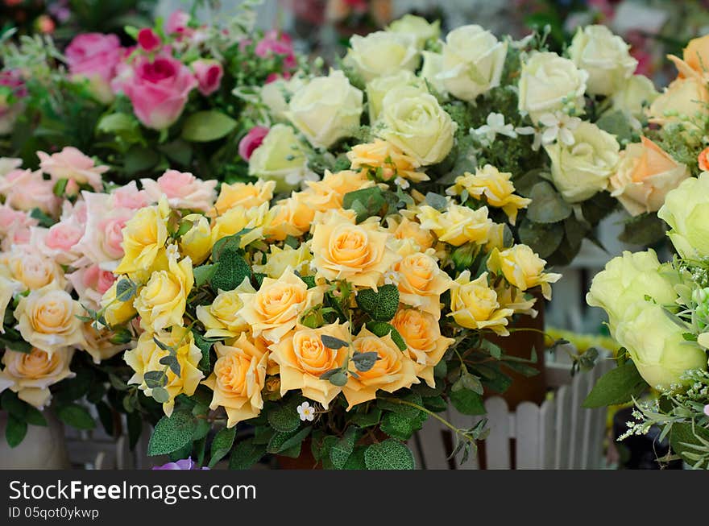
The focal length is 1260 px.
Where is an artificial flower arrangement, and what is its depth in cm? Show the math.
Pixel: (316, 316)
Opposite edges: (100, 326), (548, 294)
Size in pixels = √((548 - 100)² + (326 - 294)²) = 449 px
True size ≈ 36.8 cm
Distance from the camera = focal length · true size / size in pixels = 1260 · 36.8 / 449 = 103.3 cm
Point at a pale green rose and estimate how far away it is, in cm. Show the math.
Pixel: (631, 284)
Opposite edges: (586, 300), (675, 274)
Size in pixels = √((675 - 586)² + (300 - 274)²) = 93 px
True size ≈ 7.3 cm
Distance from the camera = focal length · true size / size in pixels = 1260 · 7.3 / 93 = 98.9 cm
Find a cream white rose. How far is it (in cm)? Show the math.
Pixel: (417, 125)
Opposite edges: (387, 93), (445, 155)
Size in pixels = √((445 - 387)² + (155 - 93)²) = 85 px
True size ≈ 7.7 cm
Distance from the camera = focal length · true size / size in pixels = 1260 · 7.7 / 85 = 114.1 cm
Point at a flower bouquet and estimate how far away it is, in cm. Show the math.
Pixel: (471, 123)
Opposite edges: (262, 101), (636, 136)
Size in pixels = √((636 - 262)² + (136 - 101)²) = 376 px
True size ≈ 36.6 cm
Distance from the camera = focal length · true size / size in pixels = 1260 · 36.6 / 376 = 122.6 cm
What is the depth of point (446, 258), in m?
1.091
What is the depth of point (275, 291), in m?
0.985
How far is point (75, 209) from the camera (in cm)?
121.3
